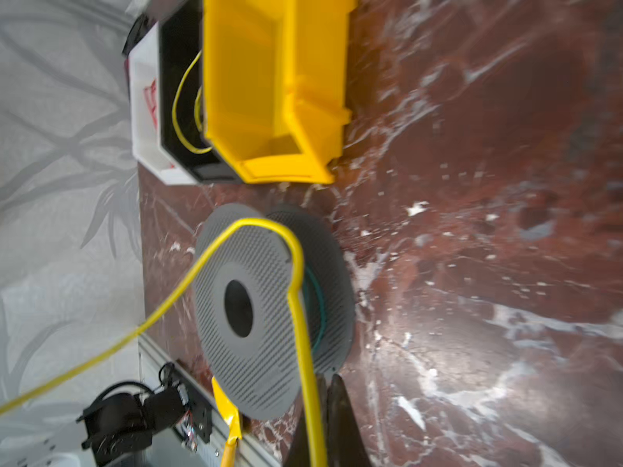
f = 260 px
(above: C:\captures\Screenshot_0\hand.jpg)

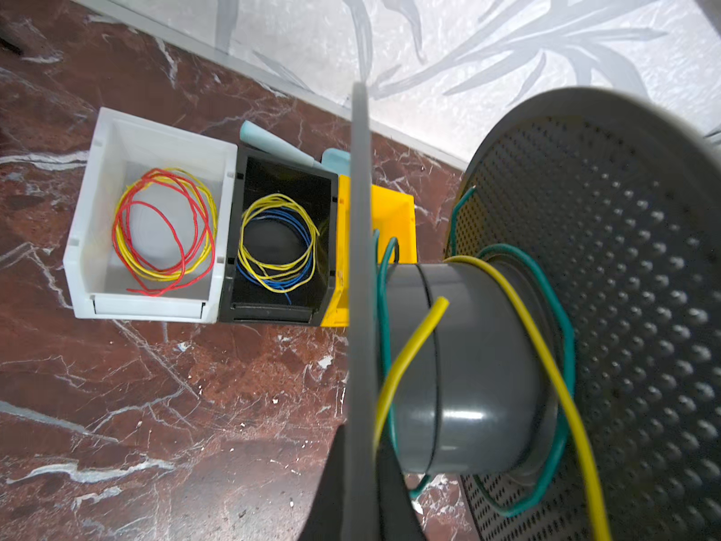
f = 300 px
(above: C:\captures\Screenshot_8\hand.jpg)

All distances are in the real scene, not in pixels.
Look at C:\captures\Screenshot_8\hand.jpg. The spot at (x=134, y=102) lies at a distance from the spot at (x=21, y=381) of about 0.303 meters.
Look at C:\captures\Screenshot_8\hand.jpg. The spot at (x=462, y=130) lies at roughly 0.584 meters from the camera.
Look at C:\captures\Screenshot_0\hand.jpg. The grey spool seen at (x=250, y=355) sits 0.255 meters from the camera.
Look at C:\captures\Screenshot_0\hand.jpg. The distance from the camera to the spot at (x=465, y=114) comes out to 0.178 meters.
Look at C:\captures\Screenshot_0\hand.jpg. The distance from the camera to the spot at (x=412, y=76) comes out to 0.201 meters.
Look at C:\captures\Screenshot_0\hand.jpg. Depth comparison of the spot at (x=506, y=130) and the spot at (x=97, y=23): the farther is the spot at (x=97, y=23).
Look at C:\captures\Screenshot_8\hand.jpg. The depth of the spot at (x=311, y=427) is 0.396 meters.
